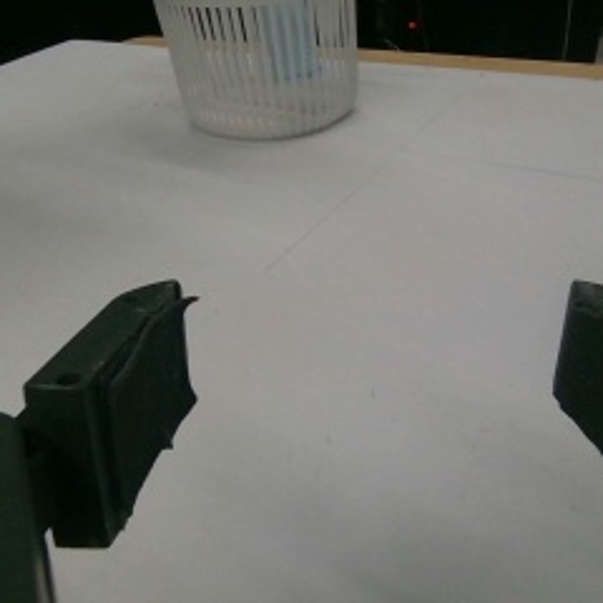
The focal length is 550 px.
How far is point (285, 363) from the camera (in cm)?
19.7
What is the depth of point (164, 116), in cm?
40.8
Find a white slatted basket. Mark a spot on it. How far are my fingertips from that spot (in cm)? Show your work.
Where the fingertips would meet: pixel (371, 343), depth ≈ 11.2 cm
White slatted basket: pixel (265, 54), depth ≈ 31.0 cm
Ahead = object depth - fingertip depth = 31.0 - 11.2 = 19.8 cm
Right of the fingertips ≈ -4.4 cm
Down from the fingertips ≈ -15.0 cm
Distance = sqrt(ahead^2 + right^2 + down^2) = sqrt(19.8^2 + (-4.4)^2 + (-15.0)^2) = 25.2 cm
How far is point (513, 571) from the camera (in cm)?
13.4
